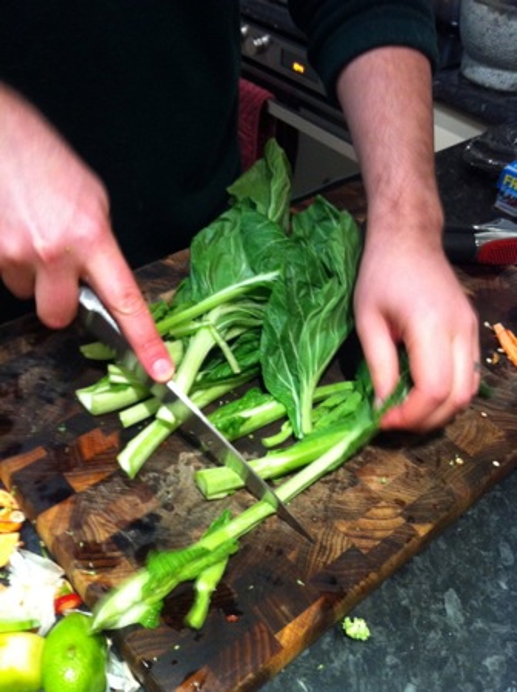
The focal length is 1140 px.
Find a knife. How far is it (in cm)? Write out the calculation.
Pixel: (180, 400)
Edge pixels: (79, 292), (310, 538)
Apparent span = sqrt((310 - 79)^2 + (538 - 292)^2) = 337 px
Physical span ≈ 26.0 cm
Distance = focal length * physical span / apparent span = 1140 * 26.0 / 337 = 88.0 cm
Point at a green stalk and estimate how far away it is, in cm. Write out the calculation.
Pixel: (216, 542)
Edge pixels: (93, 628), (376, 425)
Apparent span = sqrt((376 - 93)^2 + (628 - 425)^2) = 348 px
Physical span ≈ 25.0 cm
Distance = focal length * physical span / apparent span = 1140 * 25.0 / 348 = 81.9 cm
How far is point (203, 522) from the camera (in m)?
0.874
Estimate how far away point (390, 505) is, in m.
0.891
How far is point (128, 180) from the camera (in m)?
1.082
